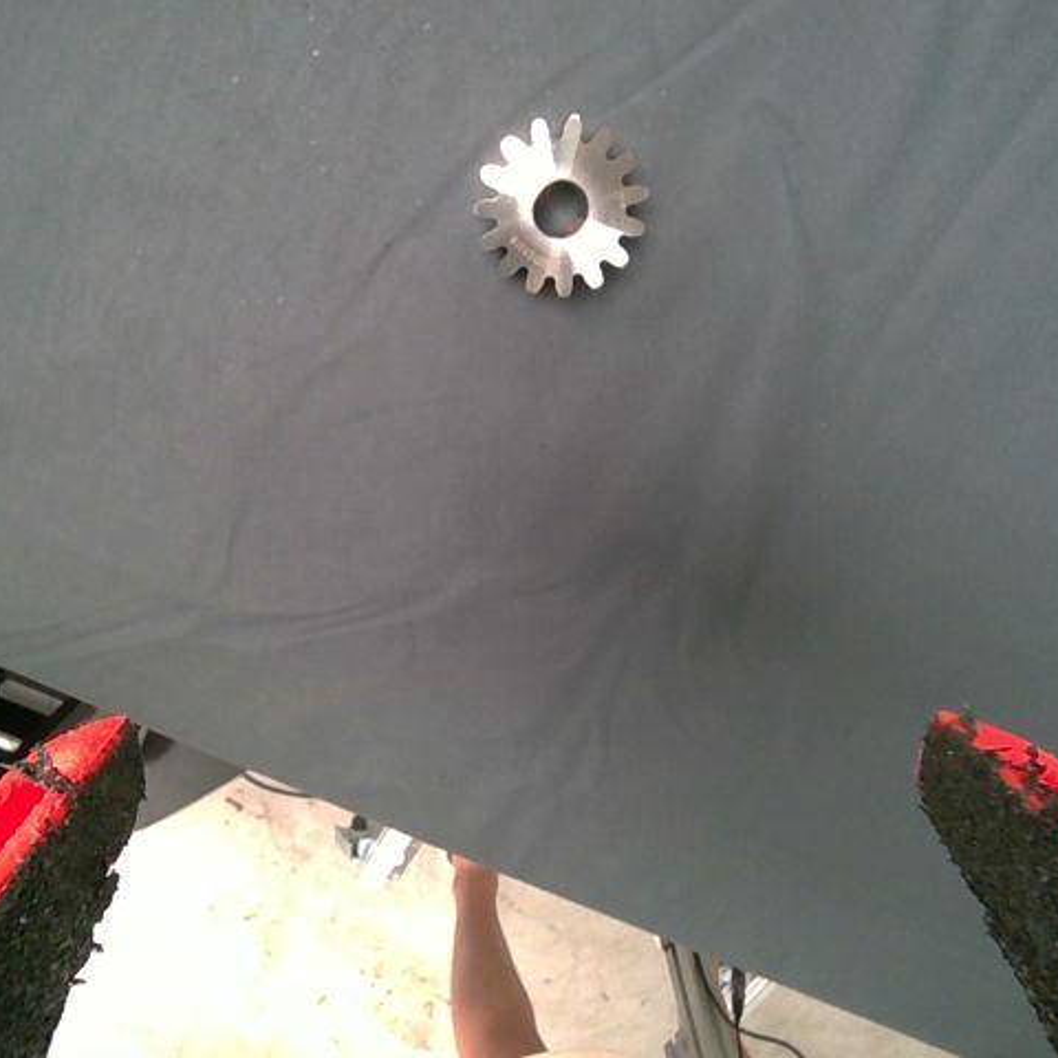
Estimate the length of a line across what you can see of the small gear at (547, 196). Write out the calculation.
Real span ~ 5.3 cm
Endpoints: (500, 149), (619, 267)
Apparent span = sqrt((619 - 500)**2 + (267 - 149)**2) = 168 px
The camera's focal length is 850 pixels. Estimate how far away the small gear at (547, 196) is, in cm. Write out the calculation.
Distance from the camera = focal length * real span / apparent span = 850 * 5.3 / 168 = 26.8 cm
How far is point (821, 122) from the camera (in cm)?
26.6
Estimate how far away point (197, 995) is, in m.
1.690
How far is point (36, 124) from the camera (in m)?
0.269
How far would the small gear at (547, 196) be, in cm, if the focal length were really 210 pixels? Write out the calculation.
Distance from the camera = focal length * real span / apparent span = 210 * 5.3 / 168 = 6.6 cm
